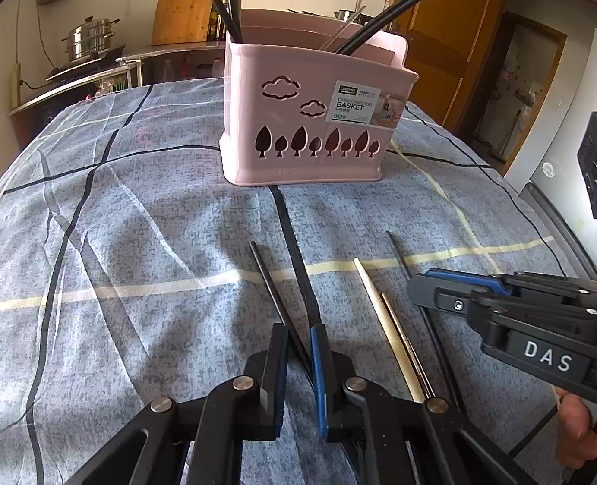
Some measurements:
What's the camera's distance to the pink plastic basket located at column 311, row 134? Answer in cm.
19.1
Not the pixel distance, the real one: how far is the spot at column 434, row 247 from the white sticker located at column 364, row 103? Answer in cm.
12.3
What's the distance from my viewpoint to the spot at column 297, row 55? Answer in cm.
13.8
Quick one: depth of the white sticker located at column 364, row 103? Answer in cm.
17.9
hey which is further back, the spot at column 194, row 201 or the spot at column 310, row 369
spot at column 194, row 201
How far away does the spot at column 441, row 61 sit from the point where this was shot? Answer in cm.
113.0
between the spot at column 455, row 257 and the spot at column 185, row 428 which is further from camera
spot at column 455, row 257
The spot at column 434, row 247 is how far from the camera? Answer in cm.
18.7
